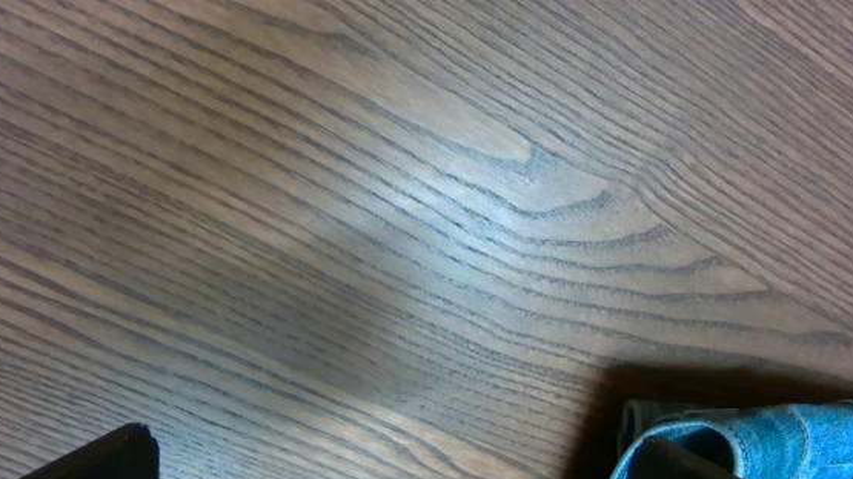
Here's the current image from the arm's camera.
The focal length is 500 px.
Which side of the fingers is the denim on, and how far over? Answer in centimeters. Seen from the wrist camera, the denim is offset from the fingertips by 16.4 cm to the right.
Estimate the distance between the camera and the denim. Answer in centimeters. Along the camera's viewing axis, the denim is 19.9 cm out.
